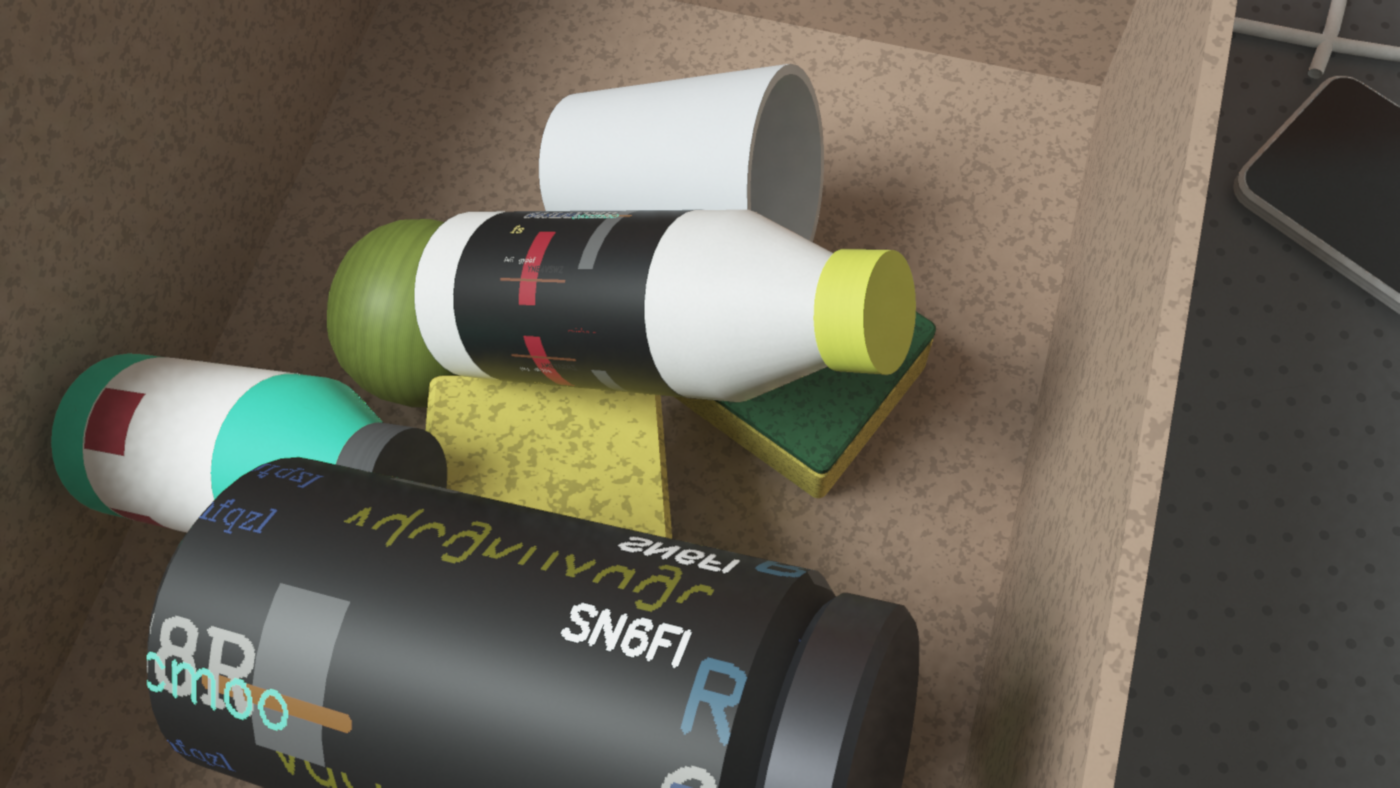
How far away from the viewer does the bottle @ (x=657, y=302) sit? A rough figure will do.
30 centimeters.

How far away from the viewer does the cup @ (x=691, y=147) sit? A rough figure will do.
36 centimeters.

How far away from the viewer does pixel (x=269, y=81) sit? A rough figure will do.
44 centimeters.

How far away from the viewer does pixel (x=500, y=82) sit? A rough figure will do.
49 centimeters.

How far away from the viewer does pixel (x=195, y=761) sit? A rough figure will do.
26 centimeters.

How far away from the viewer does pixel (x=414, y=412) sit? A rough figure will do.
44 centimeters.

